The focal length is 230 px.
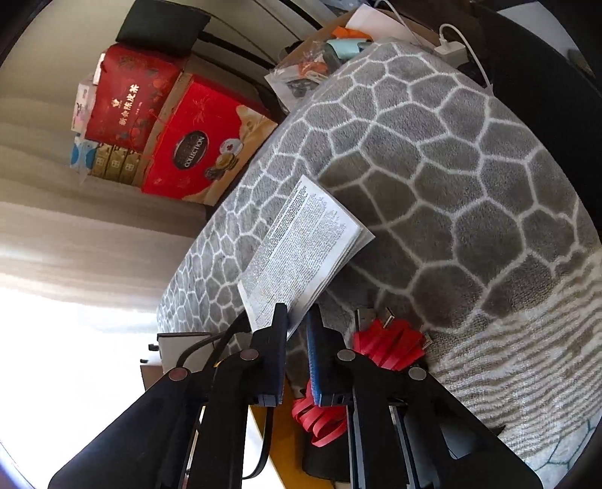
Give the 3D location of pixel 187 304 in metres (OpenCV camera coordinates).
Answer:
(-0.153, 0.077, 0.295)

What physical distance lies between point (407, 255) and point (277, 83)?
0.52 meters

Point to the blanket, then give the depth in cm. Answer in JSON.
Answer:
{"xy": [432, 180], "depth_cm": 10.2}

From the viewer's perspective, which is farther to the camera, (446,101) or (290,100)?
(290,100)

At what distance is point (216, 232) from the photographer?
0.819ft

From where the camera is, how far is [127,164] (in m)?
0.53

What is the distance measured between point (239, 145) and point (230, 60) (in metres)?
0.40

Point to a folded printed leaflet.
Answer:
(301,252)

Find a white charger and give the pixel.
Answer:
[451,49]

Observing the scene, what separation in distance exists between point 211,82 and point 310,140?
0.41 m

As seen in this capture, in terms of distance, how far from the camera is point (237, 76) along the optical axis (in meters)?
0.64

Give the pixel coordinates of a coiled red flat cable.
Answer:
[391,342]

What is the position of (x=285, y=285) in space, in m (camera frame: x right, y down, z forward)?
(-0.006, 0.021, 0.140)

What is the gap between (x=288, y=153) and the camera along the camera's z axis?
0.18 meters

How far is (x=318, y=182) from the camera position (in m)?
0.16

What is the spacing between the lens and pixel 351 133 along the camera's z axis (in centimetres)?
14.2

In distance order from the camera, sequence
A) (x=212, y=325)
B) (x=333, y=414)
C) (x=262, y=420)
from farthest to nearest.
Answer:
(x=212, y=325) → (x=262, y=420) → (x=333, y=414)

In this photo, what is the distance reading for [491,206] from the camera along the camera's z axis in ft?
0.26

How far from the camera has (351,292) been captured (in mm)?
130

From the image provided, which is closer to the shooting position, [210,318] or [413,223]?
[413,223]

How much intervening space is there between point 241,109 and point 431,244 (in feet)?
1.65
